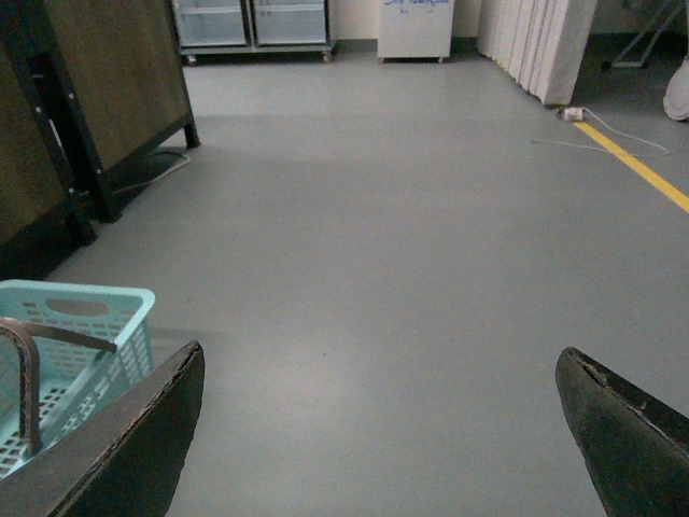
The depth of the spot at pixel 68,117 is 106.8cm.
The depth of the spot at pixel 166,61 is 153.6cm.
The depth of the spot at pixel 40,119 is 101.0cm.
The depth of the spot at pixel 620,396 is 8.0cm.
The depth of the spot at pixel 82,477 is 6.1cm.
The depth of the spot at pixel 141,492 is 7.4cm.
